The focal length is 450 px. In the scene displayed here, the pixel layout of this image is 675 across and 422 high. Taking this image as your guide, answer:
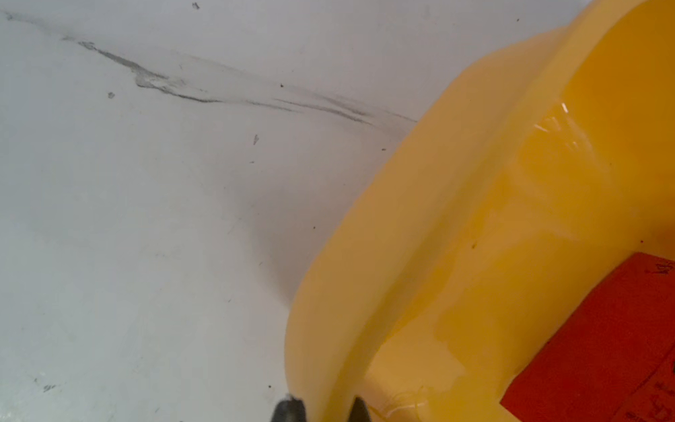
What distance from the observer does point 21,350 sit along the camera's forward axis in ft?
0.480

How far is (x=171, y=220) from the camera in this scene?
161 mm

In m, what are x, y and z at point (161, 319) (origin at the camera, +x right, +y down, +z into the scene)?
(-0.064, 0.036, 0.161)

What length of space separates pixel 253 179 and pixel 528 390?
0.128 metres

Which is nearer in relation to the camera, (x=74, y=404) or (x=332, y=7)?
(x=74, y=404)

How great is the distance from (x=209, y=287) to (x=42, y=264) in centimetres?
5.7

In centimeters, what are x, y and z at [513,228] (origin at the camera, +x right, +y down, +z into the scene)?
(7.0, 0.5, 19.1)

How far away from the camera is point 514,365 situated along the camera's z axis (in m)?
0.195

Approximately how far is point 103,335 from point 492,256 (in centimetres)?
14.8

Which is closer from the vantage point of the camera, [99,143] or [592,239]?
[99,143]

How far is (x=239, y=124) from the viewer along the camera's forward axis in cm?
16.8

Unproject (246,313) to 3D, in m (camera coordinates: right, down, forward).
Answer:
(-0.035, 0.035, 0.172)

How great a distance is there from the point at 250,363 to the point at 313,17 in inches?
5.05

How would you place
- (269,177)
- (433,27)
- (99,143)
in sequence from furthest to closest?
(433,27) → (269,177) → (99,143)

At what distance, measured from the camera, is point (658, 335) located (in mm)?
170

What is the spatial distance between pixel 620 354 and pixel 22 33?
23.3 centimetres

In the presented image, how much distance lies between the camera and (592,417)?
165 mm

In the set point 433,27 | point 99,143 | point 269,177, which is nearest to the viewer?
point 99,143

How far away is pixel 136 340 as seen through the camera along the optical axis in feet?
0.521

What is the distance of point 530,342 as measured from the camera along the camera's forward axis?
0.644 feet

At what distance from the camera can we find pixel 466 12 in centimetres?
20.0

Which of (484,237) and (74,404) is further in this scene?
(484,237)

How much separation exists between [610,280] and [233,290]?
153mm
